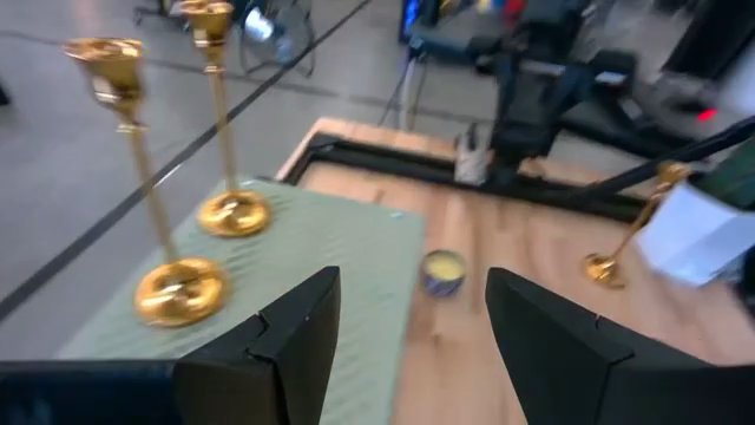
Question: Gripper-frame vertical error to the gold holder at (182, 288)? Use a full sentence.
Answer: The up/down move of the end effector in its own frame that lines it up with the gold holder at (182, 288) is 0.100 meters down.

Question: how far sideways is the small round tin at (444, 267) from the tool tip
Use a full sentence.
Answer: The left/right gap between the gripper fingers and the small round tin measures 0.075 meters to the right.

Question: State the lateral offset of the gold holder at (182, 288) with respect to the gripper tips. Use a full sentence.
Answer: The sideways correction needed to align the end effector with the gold holder at (182, 288) is 0.167 meters to the left.

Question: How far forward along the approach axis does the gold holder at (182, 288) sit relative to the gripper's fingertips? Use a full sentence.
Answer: The approach-axis offset between the TCP and the gold holder at (182, 288) is 0.164 meters.

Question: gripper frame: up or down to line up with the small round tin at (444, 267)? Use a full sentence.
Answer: In gripper coordinates, pointing straight at the small round tin at (444, 267) requires the gripper to move down.

